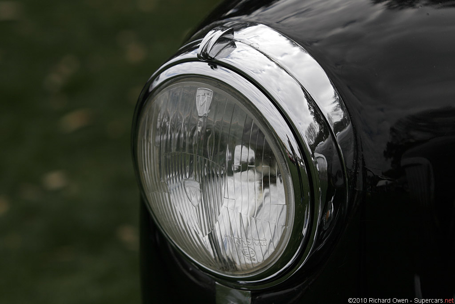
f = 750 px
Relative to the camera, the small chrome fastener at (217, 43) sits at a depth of 24 in.
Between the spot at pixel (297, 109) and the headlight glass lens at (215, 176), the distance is 4 in.
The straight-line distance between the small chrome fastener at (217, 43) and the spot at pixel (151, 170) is 6 in.
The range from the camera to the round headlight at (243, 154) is 24 in.
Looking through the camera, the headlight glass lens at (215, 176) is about 25 in away.
